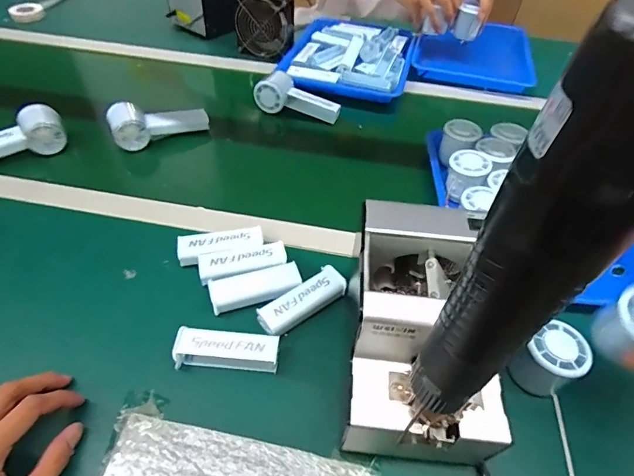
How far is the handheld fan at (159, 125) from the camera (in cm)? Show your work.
Edges: (109, 126), (209, 126)
Actual size ≈ 16.5 cm
Apparent size = 209 - 109 = 100 px
Focal length ≈ 400 px
Depth = focal length * actual size / apparent size = 400 * 16.5 / 100 = 66.0 cm
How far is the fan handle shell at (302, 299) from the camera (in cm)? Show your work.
Edges: (262, 327), (342, 275)
Actual size ≈ 10.6 cm
Apparent size = sqrt((342 - 262)^2 + (327 - 275)^2) = 95 px
Depth = focal length * actual size / apparent size = 400 * 10.6 / 95 = 44.6 cm
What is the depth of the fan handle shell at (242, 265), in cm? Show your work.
Edges: (198, 272), (285, 248)
Actual size ≈ 10.8 cm
Apparent size = sqrt((285 - 198)^2 + (272 - 248)^2) = 90 px
Depth = focal length * actual size / apparent size = 400 * 10.8 / 90 = 48.0 cm
